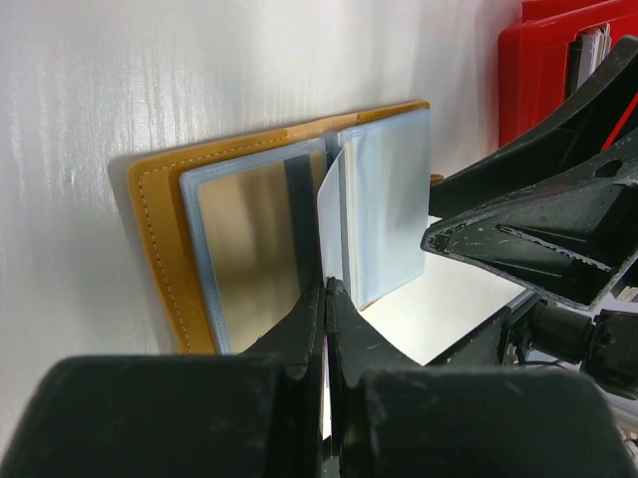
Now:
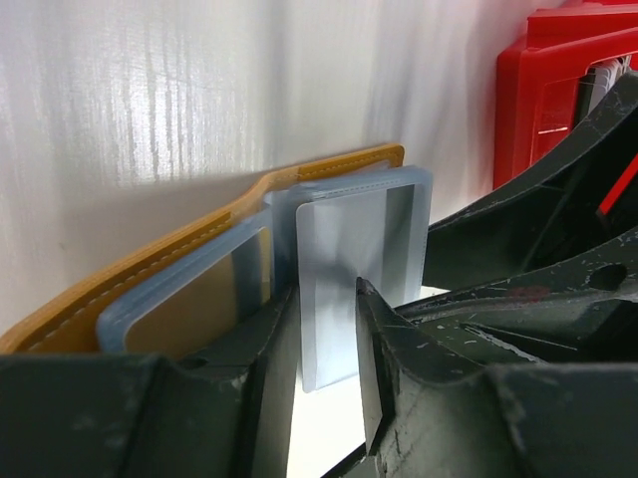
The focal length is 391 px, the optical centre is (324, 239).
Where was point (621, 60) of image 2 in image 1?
[602, 29]
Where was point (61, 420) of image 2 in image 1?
on the gripper
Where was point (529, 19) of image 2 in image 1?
[523, 3]
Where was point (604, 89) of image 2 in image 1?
[590, 52]
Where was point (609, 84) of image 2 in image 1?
[594, 48]
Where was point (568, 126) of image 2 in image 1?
[564, 86]
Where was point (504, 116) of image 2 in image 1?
[509, 84]
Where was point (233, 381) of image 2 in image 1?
on the gripper
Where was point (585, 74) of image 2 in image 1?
[574, 40]
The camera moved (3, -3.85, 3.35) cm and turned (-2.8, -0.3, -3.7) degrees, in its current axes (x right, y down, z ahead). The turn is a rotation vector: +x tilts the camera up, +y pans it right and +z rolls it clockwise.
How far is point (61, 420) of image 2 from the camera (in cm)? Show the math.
In image 1: it moves with the camera, so can't triangulate
Estimated depth ≈ 3.1 cm
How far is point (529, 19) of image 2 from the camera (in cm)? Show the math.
In image 1: (523, 3)
Lens distortion: small
Without the rotation = (523, 3) rotated by (2.8, 0.3, 3.7) degrees = (548, -11)
Parallax in y = -11 - 19 = -30 px
Pixels from centre = -11 - 239 = -250 px
Depth = (focal length × move down - pixels from centre × move ahead) / parallax = (391 × (-3.85) - (-250) × 3.35) / (-30) = (-1505.35 - (-837.5)) / (-30) = -667.85 / (-30) = 22.3 cm
